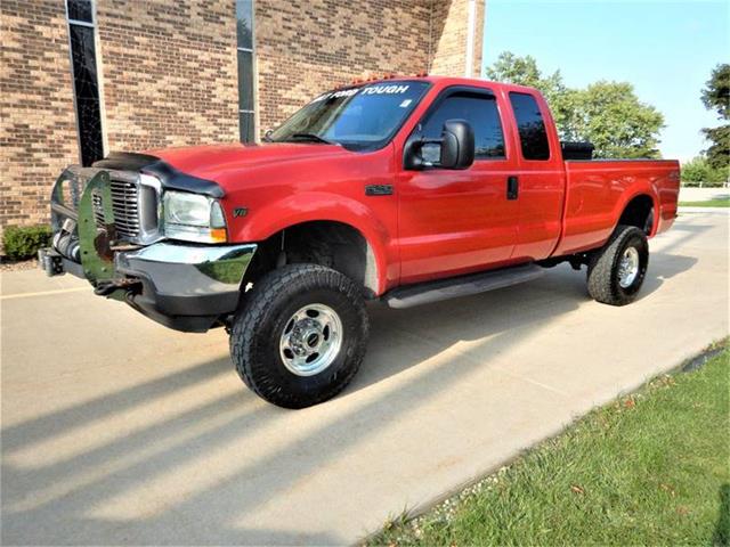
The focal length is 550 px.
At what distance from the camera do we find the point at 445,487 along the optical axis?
2.61 m

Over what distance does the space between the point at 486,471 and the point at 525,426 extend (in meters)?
0.59

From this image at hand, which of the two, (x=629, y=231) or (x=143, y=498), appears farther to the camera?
(x=629, y=231)

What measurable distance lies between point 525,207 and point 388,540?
3.17 m

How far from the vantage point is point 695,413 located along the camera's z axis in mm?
3328

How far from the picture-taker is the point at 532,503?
2.43m

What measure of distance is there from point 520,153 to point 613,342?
6.01ft

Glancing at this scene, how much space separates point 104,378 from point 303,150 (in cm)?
209

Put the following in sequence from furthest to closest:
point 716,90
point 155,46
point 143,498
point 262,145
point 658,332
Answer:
point 716,90
point 155,46
point 658,332
point 262,145
point 143,498

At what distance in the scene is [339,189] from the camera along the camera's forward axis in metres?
3.38

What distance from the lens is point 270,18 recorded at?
10.2 m

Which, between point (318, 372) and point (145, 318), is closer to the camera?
point (318, 372)

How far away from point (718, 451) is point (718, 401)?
0.71 meters

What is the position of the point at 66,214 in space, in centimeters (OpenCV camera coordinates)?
(-205, -40, 375)

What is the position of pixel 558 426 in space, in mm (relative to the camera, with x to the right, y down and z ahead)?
(1143, 907, 3223)

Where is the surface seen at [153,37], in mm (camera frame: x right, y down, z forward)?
(-3433, -3840, 8844)

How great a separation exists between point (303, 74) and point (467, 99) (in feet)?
23.8

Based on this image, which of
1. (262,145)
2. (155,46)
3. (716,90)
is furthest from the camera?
(716,90)

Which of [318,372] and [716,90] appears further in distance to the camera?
[716,90]

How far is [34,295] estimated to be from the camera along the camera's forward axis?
5891 mm

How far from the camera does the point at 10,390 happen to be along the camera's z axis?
3.55 metres

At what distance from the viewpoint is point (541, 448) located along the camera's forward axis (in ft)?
9.66

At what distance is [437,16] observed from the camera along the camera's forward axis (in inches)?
503
